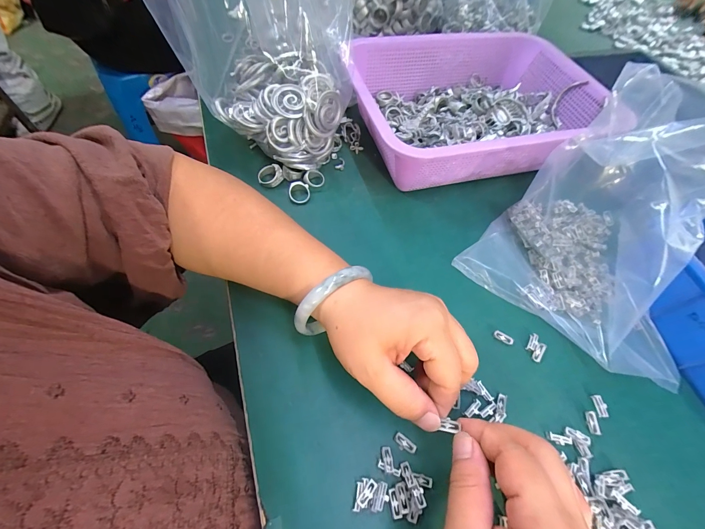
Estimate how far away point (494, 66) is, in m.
0.345
